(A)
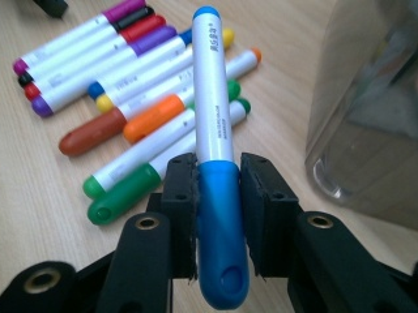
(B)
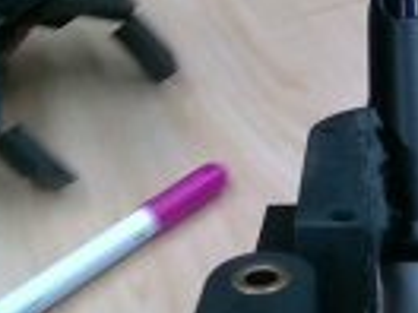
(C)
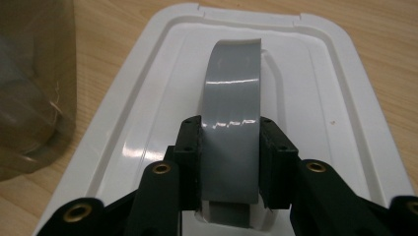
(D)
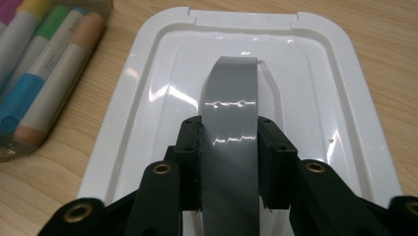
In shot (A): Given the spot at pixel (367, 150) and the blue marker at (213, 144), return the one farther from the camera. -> spot at pixel (367, 150)
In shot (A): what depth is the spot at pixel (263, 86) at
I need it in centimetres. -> 23.8
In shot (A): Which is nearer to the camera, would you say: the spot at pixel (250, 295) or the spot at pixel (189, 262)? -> spot at pixel (189, 262)
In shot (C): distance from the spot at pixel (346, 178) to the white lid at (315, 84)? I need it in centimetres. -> 7.7
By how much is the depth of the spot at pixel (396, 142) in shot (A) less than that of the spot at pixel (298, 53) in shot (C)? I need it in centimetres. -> 6.9
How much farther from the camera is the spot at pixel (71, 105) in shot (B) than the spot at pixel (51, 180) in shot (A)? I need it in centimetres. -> 24.3
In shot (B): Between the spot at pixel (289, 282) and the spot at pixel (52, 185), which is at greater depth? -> spot at pixel (52, 185)
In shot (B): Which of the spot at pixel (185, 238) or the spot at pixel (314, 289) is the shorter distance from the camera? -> spot at pixel (314, 289)
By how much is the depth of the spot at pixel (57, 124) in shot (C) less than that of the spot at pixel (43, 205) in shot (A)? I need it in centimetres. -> 2.4
